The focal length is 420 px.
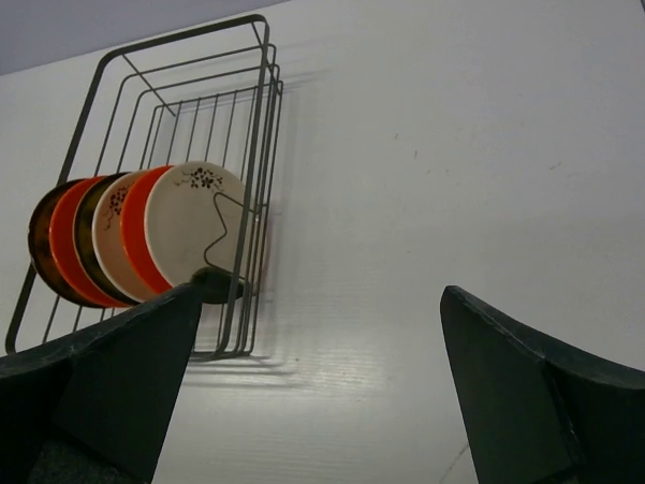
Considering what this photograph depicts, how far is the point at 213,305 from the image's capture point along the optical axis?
0.49 m

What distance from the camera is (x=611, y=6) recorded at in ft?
1.57

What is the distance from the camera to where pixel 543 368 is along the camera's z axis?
7.6cm

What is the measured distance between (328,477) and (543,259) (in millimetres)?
288

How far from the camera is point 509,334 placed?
3.78 inches

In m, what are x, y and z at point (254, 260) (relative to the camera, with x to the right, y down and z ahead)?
(-0.079, 0.021, 0.495)

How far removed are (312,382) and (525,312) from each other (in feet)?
0.71

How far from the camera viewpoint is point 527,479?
83 mm

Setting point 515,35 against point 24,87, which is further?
point 24,87

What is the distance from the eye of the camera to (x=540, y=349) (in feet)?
0.28

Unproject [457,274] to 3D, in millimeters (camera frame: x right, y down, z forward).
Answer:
(135, 32, 417)

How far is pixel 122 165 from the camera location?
634 mm

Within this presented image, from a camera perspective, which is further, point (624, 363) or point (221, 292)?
point (221, 292)

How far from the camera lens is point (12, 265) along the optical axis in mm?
630

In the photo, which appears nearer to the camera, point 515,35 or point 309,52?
point 515,35

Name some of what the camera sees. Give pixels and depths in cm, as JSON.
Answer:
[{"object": "rack", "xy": [186, 83], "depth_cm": 65.7}, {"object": "cream plate", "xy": [191, 233], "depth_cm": 42.2}]

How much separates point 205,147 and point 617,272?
1.672ft

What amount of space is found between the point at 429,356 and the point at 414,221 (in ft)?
0.47
